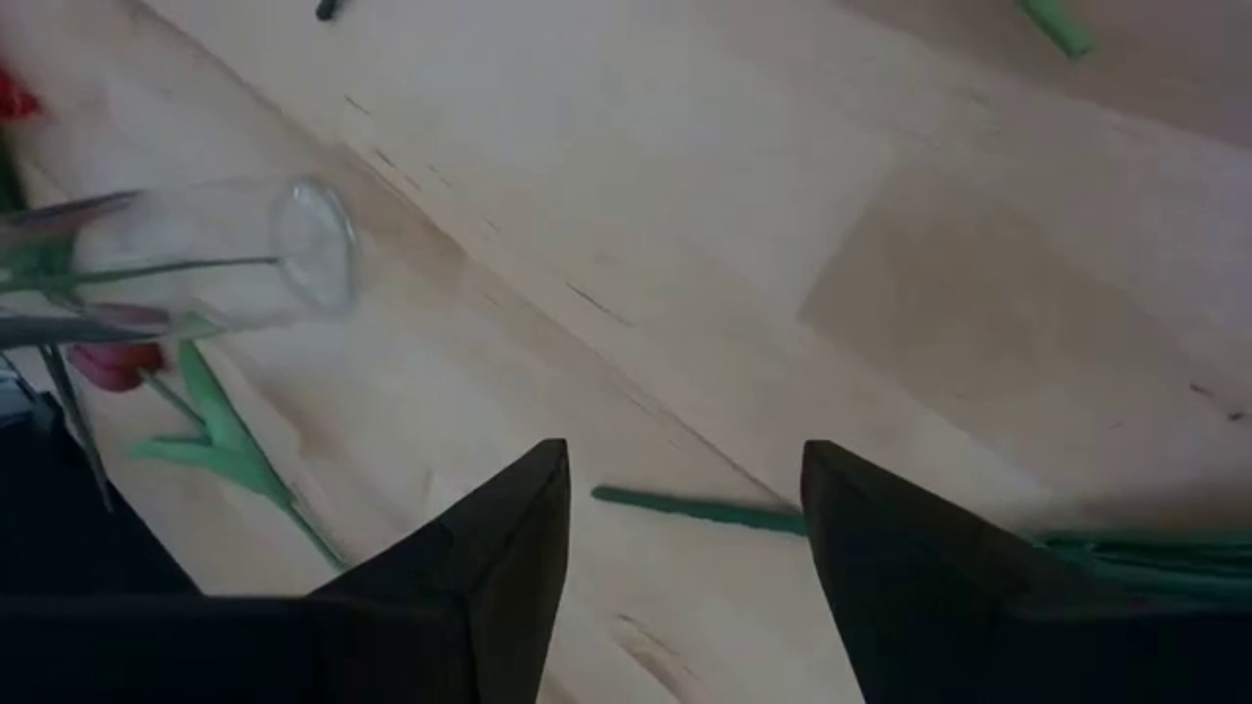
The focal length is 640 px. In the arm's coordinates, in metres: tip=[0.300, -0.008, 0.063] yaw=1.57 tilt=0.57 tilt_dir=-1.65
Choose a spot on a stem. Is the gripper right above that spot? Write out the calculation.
Stem: at (59, 282)
Going straight down, the gripper lands at: (817, 359)
Offset right in the image: about -0.211 m
Offset up in the image: about 0.011 m
Image right, in the arm's axes = (cos(yaw), sin(yaw)) = (cos(1.57), sin(1.57)) = (0.001, 1.000)
Image up, in the arm's axes = (-sin(yaw), cos(yaw)) = (-1.000, 0.001)
Move = offset right * image right + offset up * image up = -0.211 * (0.001, 1.000) + 0.011 * (-1.000, 0.001) = (-0.011, -0.211) m
Target = tip + move = (0.300, -0.008) + (-0.011, -0.211) = (0.289, -0.219) m
Distance to move = sqrt((-0.011)^2 + (-0.211)^2) = 0.211 m
Lined up (within 0.02 m)? 0.211 >= 0.02, so no
